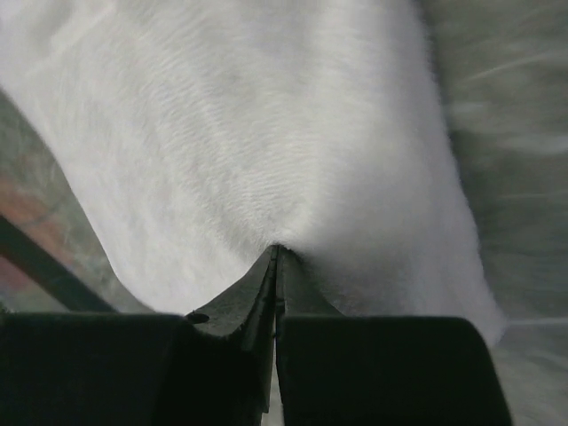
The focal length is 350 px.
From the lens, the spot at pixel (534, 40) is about 7.2 cm away.
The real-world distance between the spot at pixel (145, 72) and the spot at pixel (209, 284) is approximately 11.8 cm.
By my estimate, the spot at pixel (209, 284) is 20.2 cm from the camera.
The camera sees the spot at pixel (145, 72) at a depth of 13.3 cm.
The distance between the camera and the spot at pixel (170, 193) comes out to 17.0 cm.
